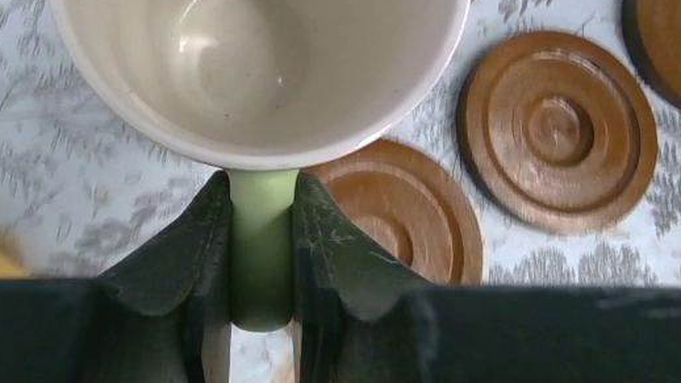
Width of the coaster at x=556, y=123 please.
Something like 10.7 cm.
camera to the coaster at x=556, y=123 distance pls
Roughly 30.1 cm from the viewpoint.
